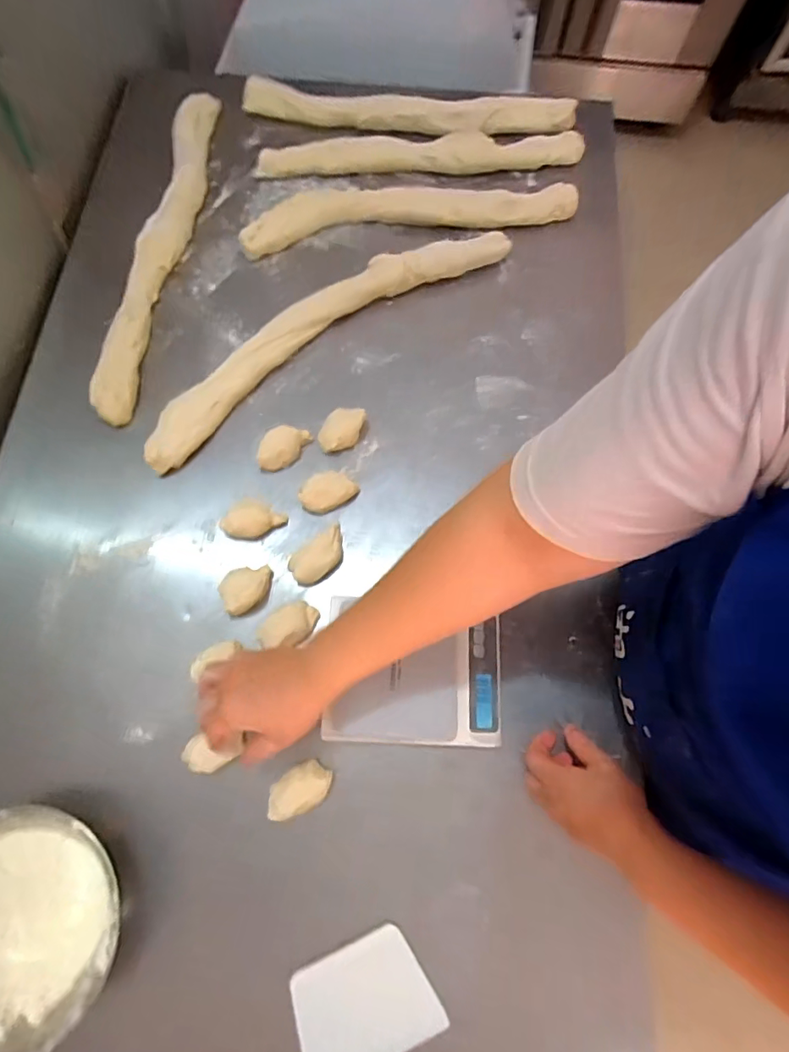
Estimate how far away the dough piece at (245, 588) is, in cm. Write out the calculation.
Edge pixels: (218, 588), (270, 587)
Physical size ≈ 5.8 cm
Apparent size = √((270 - 218)² + (588 - 587)²) = 52 px
Focal length ≈ 510 px
Depth = focal length · physical size / apparent size = 510 · 5.8 / 52 = 56.9 cm
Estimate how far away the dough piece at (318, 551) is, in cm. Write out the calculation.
Edge pixels: (291, 574), (342, 536)
Physical size ≈ 7.3 cm
Apparent size = √((342 - 291)² + (574 - 536)²) = 64 px
Depth = focal length · physical size / apparent size = 510 · 7.3 / 64 = 58.2 cm
